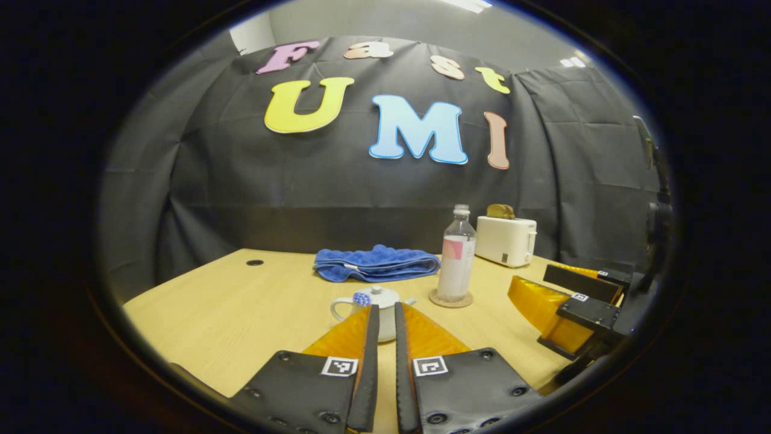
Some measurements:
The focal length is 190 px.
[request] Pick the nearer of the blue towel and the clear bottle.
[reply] It's the clear bottle.
